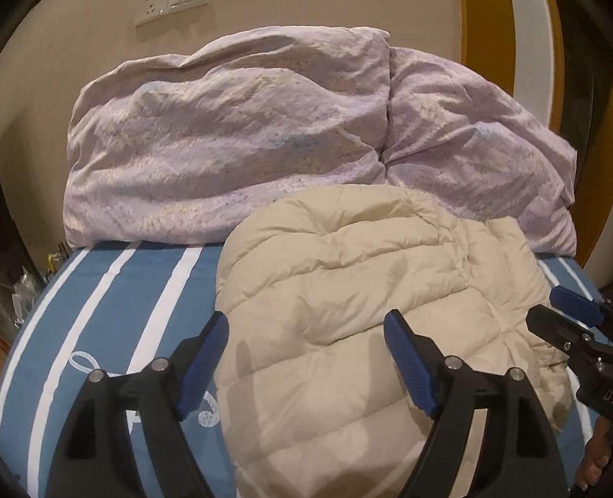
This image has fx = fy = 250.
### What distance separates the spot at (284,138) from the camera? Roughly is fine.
The spot at (284,138) sits about 31 centimeters away.

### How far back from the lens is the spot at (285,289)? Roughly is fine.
That's 16 centimeters.

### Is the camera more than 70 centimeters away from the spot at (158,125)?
No

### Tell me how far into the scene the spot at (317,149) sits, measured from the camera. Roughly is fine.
Estimated at 32 centimeters.

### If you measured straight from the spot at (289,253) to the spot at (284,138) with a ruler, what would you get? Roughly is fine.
It's about 20 centimeters.

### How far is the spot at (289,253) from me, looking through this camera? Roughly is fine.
Its depth is about 18 centimeters.

